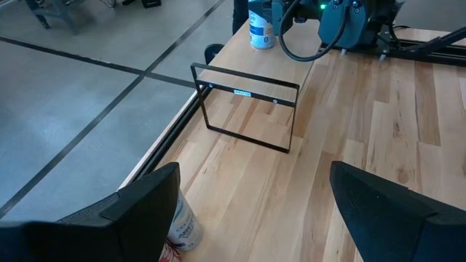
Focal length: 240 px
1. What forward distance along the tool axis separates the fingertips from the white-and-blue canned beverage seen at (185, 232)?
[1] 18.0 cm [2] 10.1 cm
[1]
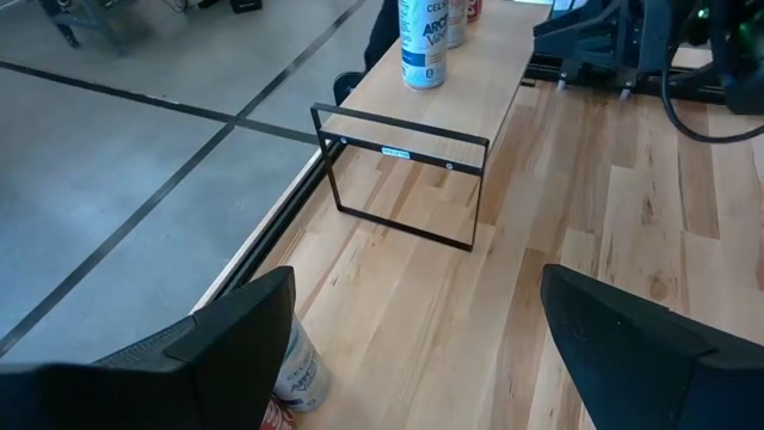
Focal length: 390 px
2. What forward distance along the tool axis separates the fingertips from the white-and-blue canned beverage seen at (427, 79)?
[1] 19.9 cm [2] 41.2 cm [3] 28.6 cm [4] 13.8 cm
[2]
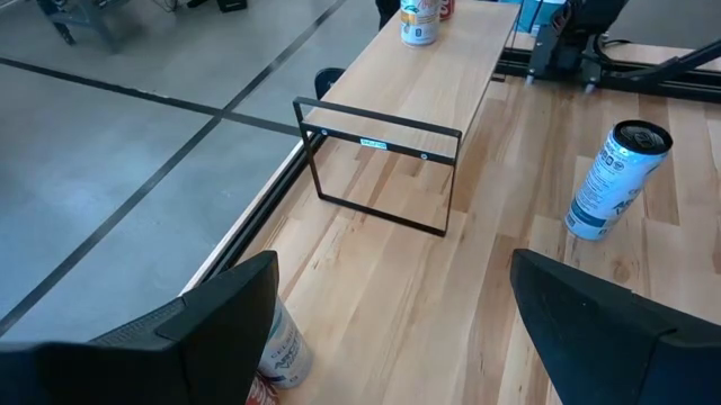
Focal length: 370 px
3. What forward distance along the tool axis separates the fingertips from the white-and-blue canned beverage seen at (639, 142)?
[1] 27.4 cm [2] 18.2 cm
[1]
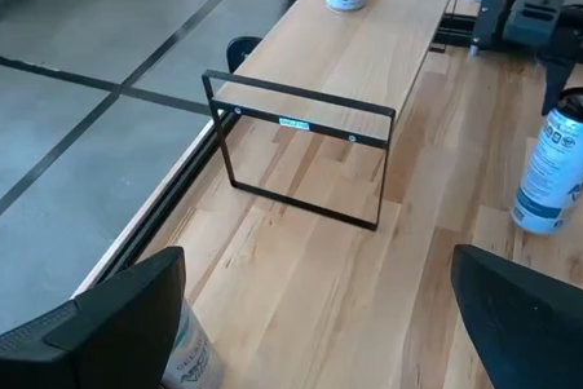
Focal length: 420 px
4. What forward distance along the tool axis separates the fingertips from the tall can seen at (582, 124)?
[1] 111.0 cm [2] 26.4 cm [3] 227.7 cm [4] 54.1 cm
[2]
